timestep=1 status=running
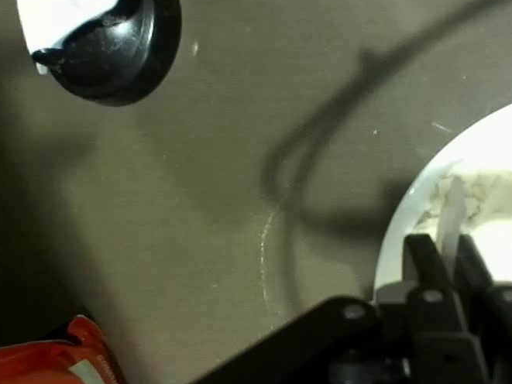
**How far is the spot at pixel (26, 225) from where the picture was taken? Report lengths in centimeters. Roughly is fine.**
42 centimetres.

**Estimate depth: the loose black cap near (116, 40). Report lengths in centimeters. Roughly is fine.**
34 centimetres.

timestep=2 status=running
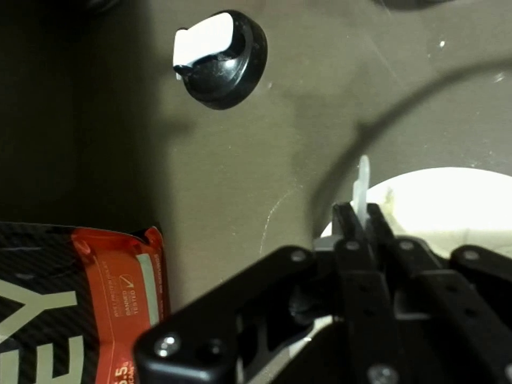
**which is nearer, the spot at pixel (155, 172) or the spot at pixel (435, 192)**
The spot at pixel (435, 192).

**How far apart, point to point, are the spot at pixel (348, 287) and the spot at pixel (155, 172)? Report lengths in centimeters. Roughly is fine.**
37 centimetres.

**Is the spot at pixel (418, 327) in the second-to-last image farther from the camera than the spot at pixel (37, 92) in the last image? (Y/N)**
N.

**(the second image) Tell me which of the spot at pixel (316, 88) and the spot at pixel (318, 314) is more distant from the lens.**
The spot at pixel (316, 88).

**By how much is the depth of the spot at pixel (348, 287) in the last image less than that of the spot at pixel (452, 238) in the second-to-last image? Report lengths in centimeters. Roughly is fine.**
6 centimetres.

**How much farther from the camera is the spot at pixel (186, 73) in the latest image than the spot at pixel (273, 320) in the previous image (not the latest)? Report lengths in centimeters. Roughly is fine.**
6 centimetres.

